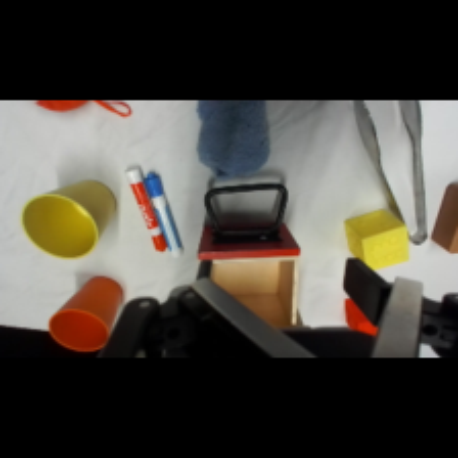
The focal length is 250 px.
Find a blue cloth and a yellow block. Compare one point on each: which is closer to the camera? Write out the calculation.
Blue cloth: pixel (234, 133), depth ≈ 25.7 cm
Yellow block: pixel (379, 240), depth ≈ 31.9 cm
Depths: 25.7 < 31.9
Closer to the camera: blue cloth
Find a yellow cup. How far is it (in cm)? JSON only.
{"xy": [68, 221], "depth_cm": 32.6}
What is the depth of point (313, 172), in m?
0.329
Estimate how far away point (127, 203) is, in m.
0.344
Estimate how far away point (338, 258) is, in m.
0.394
